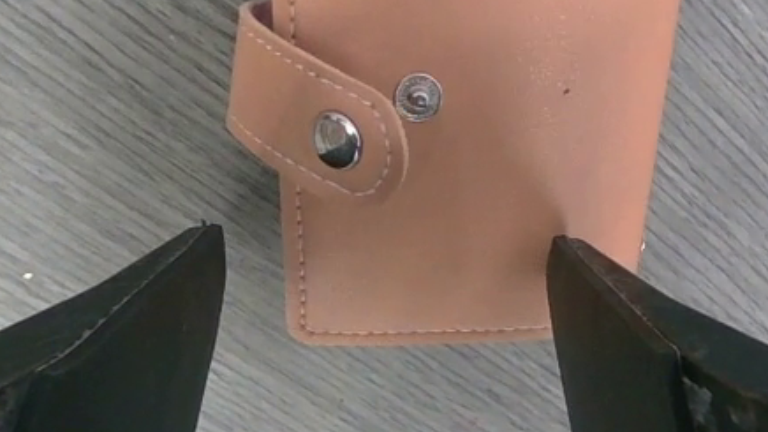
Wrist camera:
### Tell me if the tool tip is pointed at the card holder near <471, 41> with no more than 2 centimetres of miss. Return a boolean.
False

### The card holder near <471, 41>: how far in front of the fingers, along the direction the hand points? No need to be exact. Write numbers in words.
Two centimetres.

